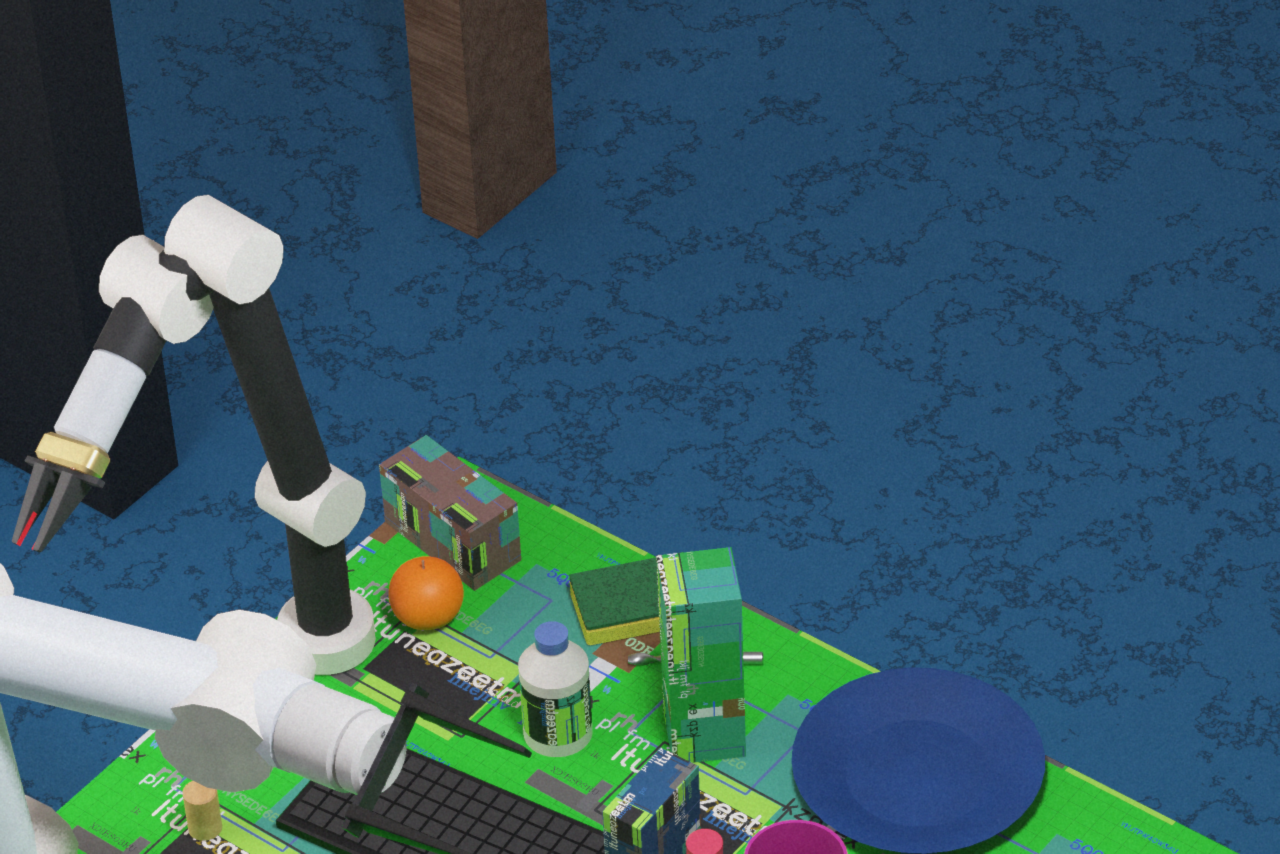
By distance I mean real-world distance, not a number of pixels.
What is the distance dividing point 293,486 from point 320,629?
187mm

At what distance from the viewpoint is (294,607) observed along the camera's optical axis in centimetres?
402.8

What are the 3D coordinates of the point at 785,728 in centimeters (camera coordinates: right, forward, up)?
(13.2, 394.1, -27.3)

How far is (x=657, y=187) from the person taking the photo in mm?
5661

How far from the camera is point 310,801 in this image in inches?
152.47

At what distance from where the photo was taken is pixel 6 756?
352.3 centimetres

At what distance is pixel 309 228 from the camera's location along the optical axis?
5.625 m

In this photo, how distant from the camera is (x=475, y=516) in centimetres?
404.8

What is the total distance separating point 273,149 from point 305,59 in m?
0.194

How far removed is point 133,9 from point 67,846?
8.282 ft

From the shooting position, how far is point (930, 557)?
5.140 m

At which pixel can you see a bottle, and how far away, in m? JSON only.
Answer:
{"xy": [555, 693], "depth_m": 3.869}

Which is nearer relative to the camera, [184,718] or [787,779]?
[184,718]

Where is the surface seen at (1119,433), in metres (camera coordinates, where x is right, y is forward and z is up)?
(0.582, 5.286, -0.008)

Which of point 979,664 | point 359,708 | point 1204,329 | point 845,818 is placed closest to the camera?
point 359,708

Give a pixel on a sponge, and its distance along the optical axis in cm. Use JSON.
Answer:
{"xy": [617, 601], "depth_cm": 403.1}

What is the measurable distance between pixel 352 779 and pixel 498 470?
185.5cm

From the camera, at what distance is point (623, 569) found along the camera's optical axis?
159.90 inches

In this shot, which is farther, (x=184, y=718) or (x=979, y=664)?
(x=979, y=664)
